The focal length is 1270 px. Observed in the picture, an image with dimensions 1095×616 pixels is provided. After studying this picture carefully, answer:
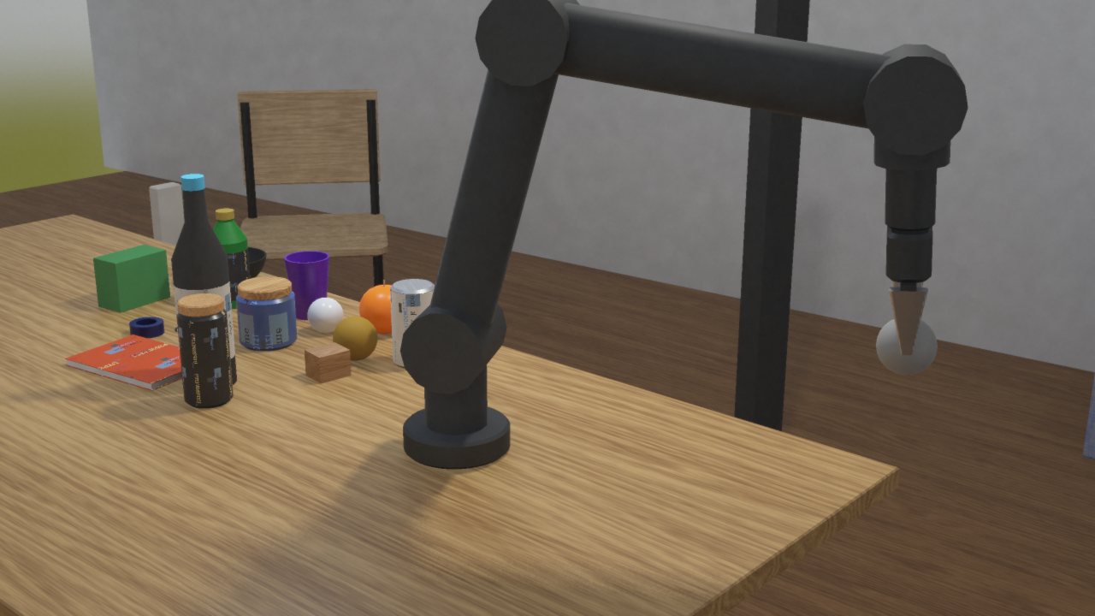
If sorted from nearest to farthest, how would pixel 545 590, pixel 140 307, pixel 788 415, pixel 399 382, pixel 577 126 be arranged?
pixel 545 590 < pixel 399 382 < pixel 140 307 < pixel 788 415 < pixel 577 126

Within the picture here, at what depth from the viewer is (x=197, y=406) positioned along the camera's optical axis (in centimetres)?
173.0

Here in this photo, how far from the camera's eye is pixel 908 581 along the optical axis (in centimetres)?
277.5

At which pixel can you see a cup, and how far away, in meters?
(307,278), 2.061 meters

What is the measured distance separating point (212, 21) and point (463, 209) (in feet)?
16.440

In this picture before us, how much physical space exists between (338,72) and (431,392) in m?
4.336

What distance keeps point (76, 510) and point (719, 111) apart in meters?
3.448

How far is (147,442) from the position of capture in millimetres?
1626

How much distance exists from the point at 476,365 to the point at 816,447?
0.454 m

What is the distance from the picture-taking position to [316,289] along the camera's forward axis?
2075 mm

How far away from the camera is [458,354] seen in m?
1.512

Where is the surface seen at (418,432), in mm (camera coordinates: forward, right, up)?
(1573, -159, -154)

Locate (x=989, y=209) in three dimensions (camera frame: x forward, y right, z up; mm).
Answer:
(4061, 1413, 316)

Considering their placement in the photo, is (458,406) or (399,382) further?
(399,382)

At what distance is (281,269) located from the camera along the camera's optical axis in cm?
505.3

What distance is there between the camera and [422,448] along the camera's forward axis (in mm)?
1554

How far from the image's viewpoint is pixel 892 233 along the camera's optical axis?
137.5cm

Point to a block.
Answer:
[328,363]

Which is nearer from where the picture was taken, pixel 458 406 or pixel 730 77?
pixel 730 77
